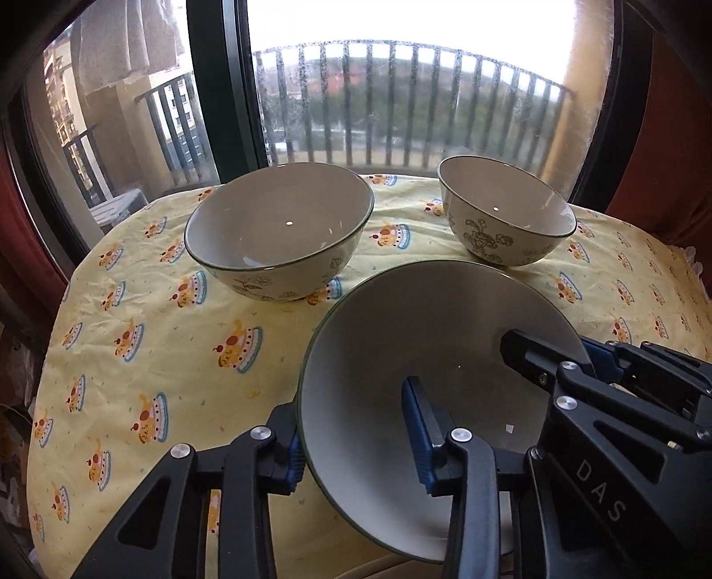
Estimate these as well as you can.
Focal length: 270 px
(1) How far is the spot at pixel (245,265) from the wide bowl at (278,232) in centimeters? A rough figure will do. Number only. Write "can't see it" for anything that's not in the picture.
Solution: 4
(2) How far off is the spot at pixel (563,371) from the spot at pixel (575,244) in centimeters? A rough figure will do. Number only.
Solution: 28
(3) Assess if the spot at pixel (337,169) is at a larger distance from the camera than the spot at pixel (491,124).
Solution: No
